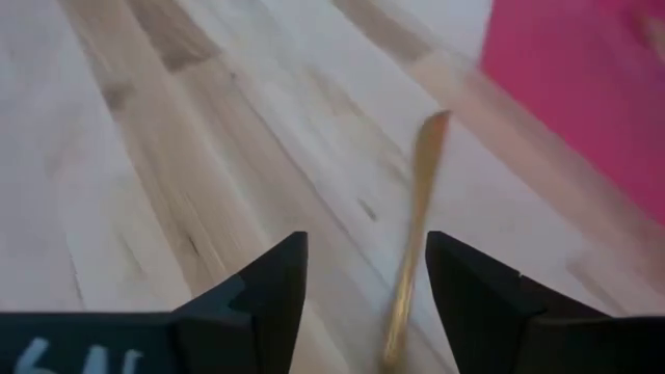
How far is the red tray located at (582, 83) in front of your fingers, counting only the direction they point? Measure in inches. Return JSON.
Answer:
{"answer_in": 5.2}
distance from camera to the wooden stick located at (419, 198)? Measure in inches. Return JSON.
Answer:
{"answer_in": 7.1}
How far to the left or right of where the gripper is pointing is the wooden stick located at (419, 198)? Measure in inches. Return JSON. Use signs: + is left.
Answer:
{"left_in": -1.3}
